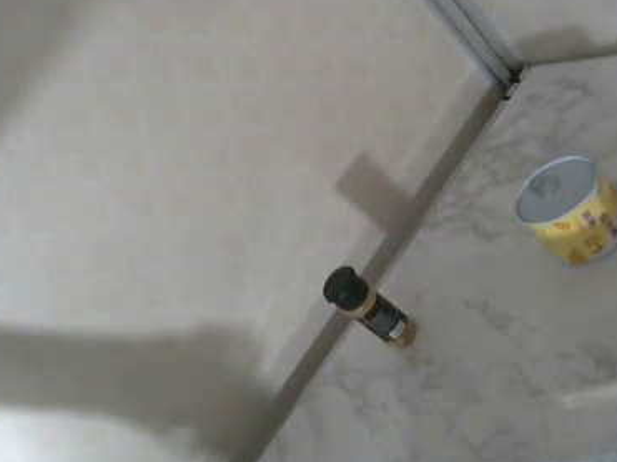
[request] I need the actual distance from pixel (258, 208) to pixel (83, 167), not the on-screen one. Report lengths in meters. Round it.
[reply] 0.21
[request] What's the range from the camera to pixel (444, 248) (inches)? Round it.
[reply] 29
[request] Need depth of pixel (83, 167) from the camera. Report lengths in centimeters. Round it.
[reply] 67
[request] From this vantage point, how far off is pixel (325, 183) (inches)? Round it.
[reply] 32
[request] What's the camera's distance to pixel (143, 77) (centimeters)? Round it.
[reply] 69
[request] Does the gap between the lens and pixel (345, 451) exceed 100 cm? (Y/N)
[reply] N
